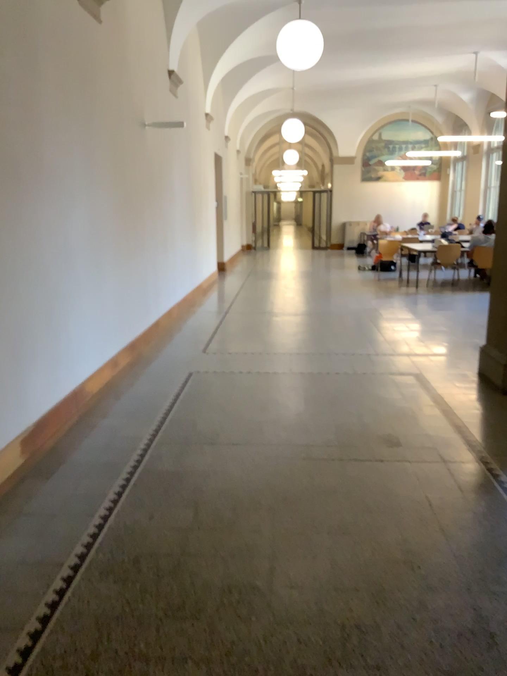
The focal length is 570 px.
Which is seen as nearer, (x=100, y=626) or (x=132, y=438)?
(x=100, y=626)

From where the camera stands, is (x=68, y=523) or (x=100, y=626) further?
(x=68, y=523)

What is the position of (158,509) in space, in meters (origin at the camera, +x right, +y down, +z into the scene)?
(-0.48, 0.91, 2.89)

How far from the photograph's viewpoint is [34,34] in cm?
343

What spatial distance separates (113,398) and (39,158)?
1960mm

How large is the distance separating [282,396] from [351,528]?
1.97 meters

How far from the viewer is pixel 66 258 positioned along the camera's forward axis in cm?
395

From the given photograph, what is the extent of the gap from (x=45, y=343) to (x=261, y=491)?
65.5 inches

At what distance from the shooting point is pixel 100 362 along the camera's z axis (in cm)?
481

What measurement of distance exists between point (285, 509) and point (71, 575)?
107 centimetres

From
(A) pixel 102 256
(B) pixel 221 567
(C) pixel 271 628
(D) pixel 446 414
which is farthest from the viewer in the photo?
(A) pixel 102 256

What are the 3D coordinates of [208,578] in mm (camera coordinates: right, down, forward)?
(-181, 1025, 2355)

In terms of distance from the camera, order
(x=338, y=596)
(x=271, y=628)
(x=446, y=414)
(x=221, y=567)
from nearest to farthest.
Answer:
(x=271, y=628) → (x=338, y=596) → (x=221, y=567) → (x=446, y=414)

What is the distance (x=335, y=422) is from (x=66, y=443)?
1.85m

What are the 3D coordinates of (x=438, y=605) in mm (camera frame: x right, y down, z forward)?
(716, 1056, 2191)

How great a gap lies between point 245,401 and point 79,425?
4.17 feet

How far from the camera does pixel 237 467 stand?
133 inches

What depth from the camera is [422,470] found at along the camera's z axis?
3324mm

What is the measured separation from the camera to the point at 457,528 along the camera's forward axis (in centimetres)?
272

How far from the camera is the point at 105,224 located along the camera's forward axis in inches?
190

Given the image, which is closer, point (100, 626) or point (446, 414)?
point (100, 626)

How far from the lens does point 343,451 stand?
3592 millimetres

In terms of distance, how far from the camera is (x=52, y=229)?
372 cm
